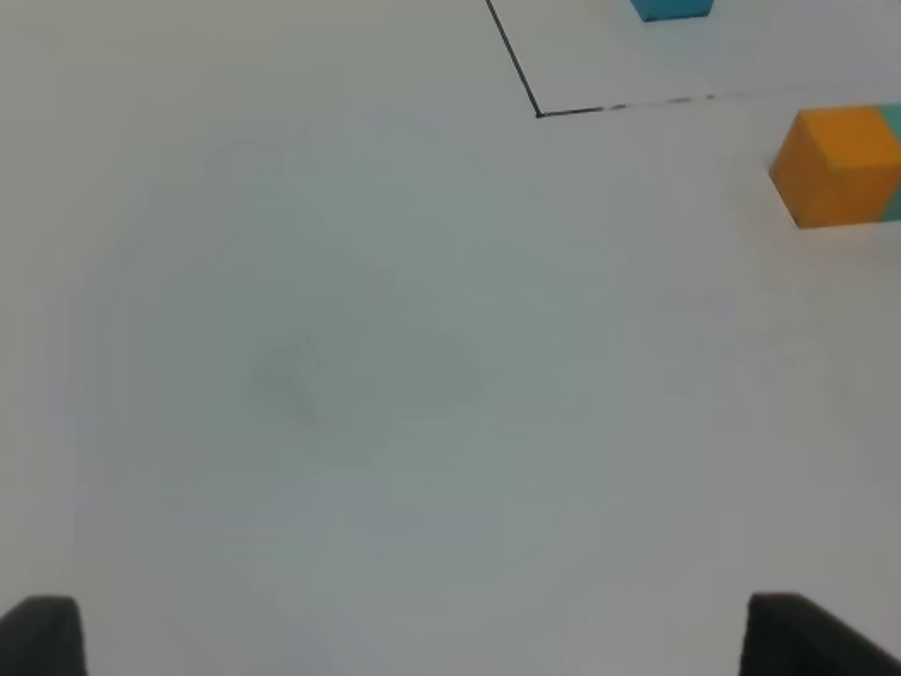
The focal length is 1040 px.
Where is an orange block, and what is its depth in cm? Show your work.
Position in the image: (839, 169)
Edge pixels: (835, 109), (845, 224)
Span in the image = sqrt((845 - 835)**2 + (224 - 109)**2) = 115 px
Real span ~ 5.3 cm
Distance from the camera = focal length * real span / span in the image = 1040 * 5.3 / 115 = 47.9 cm
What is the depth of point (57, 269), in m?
0.45
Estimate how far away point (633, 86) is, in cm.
55.3
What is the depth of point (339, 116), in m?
0.52
